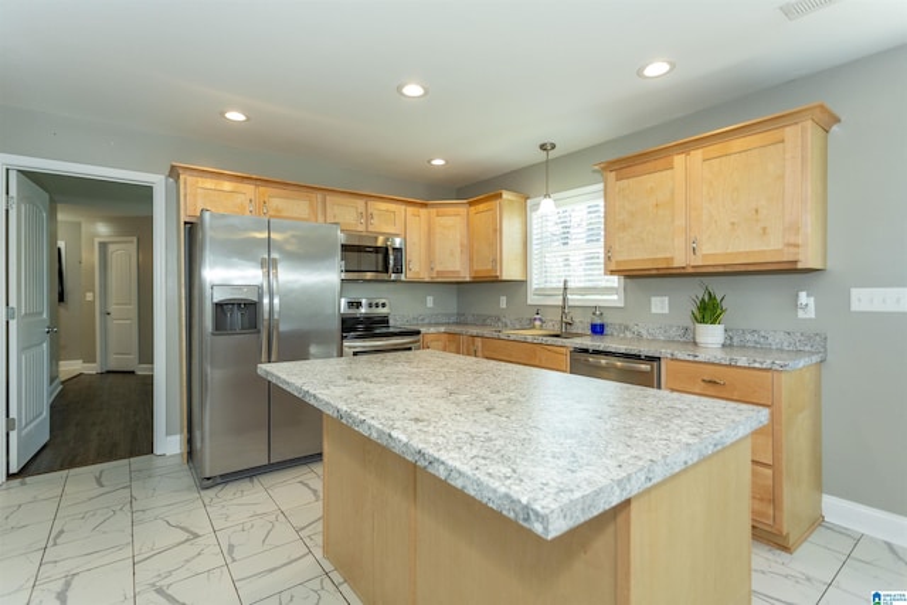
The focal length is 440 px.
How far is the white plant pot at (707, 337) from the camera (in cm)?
264.6
